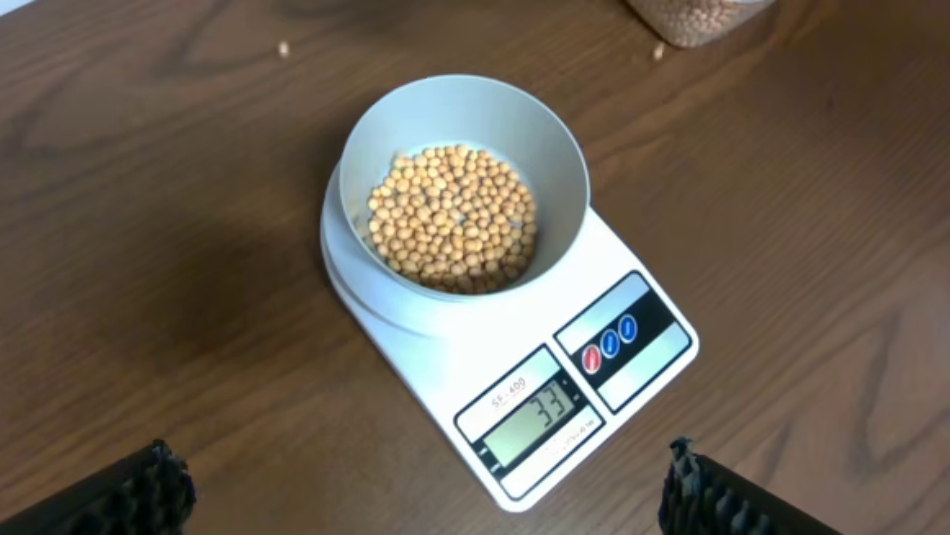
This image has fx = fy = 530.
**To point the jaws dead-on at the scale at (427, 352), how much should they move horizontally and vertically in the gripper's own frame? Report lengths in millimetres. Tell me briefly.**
Move 1 mm to the left and 81 mm down.

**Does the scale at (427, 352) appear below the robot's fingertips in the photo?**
No.

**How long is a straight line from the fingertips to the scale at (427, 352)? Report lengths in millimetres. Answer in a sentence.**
Right now, the scale at (427, 352) is 191 mm from the gripper tips.

